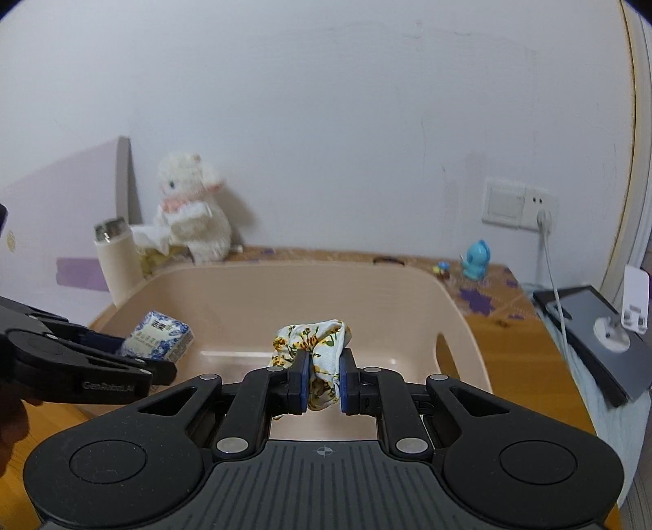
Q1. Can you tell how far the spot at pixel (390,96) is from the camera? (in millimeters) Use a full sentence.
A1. Looking through the camera, the spot at pixel (390,96) is about 459 millimeters away.

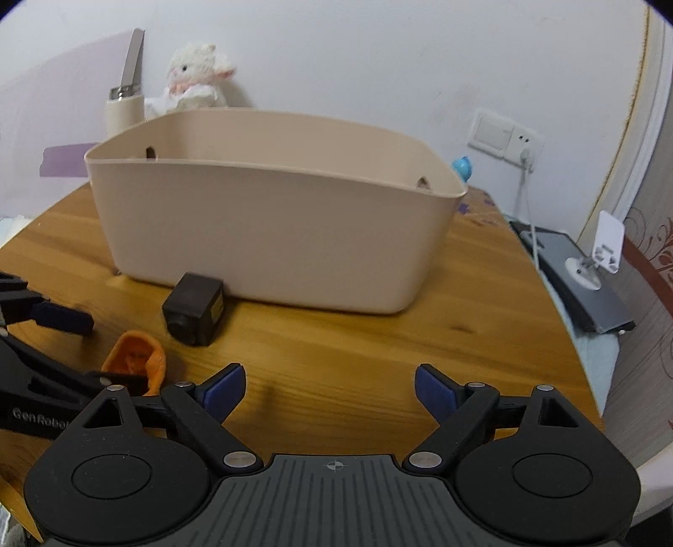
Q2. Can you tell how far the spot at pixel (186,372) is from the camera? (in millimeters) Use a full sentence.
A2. Looking through the camera, the spot at pixel (186,372) is about 192 millimeters away.

